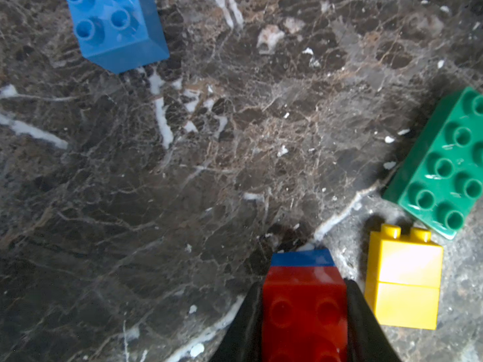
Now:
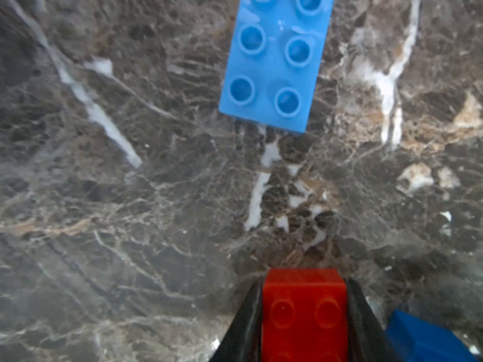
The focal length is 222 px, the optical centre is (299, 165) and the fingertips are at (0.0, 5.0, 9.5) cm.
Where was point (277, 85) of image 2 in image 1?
[107, 12]
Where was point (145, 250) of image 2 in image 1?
[101, 206]
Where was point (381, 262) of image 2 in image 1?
[279, 113]
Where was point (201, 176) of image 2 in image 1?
[114, 127]
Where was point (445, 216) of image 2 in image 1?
[307, 52]
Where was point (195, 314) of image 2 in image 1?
[161, 233]
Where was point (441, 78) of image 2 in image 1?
out of view
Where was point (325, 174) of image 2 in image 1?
[202, 74]
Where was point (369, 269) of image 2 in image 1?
[273, 124]
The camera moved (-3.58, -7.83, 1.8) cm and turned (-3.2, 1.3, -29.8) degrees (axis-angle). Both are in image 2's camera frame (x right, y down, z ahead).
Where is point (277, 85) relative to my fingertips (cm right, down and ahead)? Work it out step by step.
Same point in image 1: (107, 12)
Lens distortion: small
With the camera's turn undone = (107, 12) rotated by (3.2, -1.3, 29.8) degrees = (200, -93)
Parallax in y = -93 - 85 = -178 px
Pixels from centre = -93 - 165 = -258 px
Depth = (focal length · move down - pixels from centre · move ahead) / parallax = (222 · (-7.83) - (-258) · 1.8) / (-178) = (-1738.26 - (-464.4)) / (-178) = -1273.86 / (-178) = 7.2 cm
Right of the camera ≈ -0.7 cm
Down from the camera ≈ -2.4 cm
Offset = (right, down, depth) - fingertips = (-0.7, -2.4, 7.2) - (0.0, 5.0, 9.5) = (-0.7, -7.4, -2.3) cm
Between the fingers? no
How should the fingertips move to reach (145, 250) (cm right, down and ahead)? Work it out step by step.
Same point in image 1: (101, 206)
Lens distortion: small
With the camera's turn undone = (101, 206) rotated by (3.2, -1.3, 29.8) degrees = (100, 87)
Parallax in y = 87 - 250 = -163 px
Pixels from centre = 87 - 165 = -78 px
Depth = (focal length · move down - pixels from centre · move ahead) / parallax = (222 · (-7.83) - (-78) · 1.8) / (-163) = (-1738.26 - (-140.4)) / (-163) = -1597.86 / (-163) = 9.8 cm
Right of the camera ≈ -6.8 cm
Down from the camera ≈ 3.6 cm
Offset = (right, down, depth) - fingertips = (-6.8, 3.6, 9.8) - (0.0, 5.0, 9.5) = (-6.8, -1.4, 0.3) cm
Between the fingers? no
